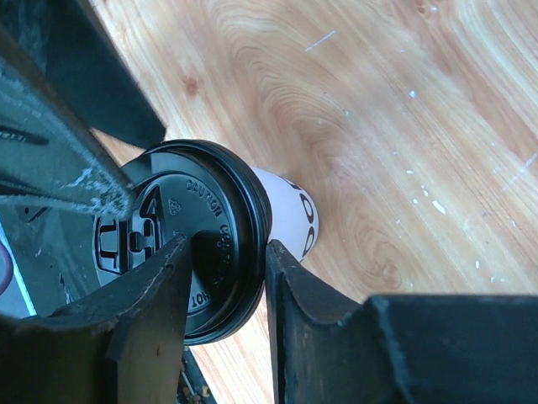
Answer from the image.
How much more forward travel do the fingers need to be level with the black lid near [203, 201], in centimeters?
around 0.9 cm
